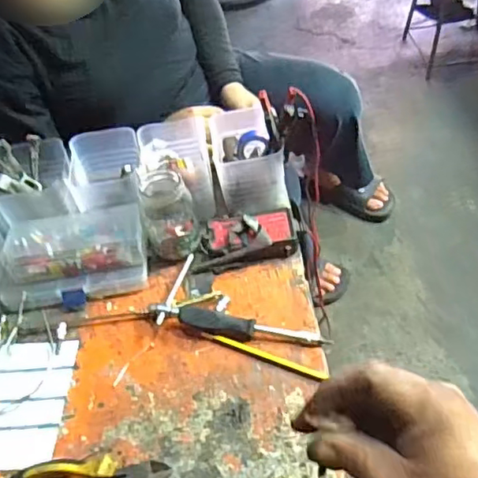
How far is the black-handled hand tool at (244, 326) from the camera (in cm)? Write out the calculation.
Edge pixels: (179, 309), (327, 344)
Physical size across the view: about 16.4 cm
Apparent size = sqrt((327 - 179)^2 + (344 - 309)^2) = 152 px
Focal length: about 570 px
Depth = focal length * physical size / apparent size = 570 * 16.4 / 152 = 61.5 cm
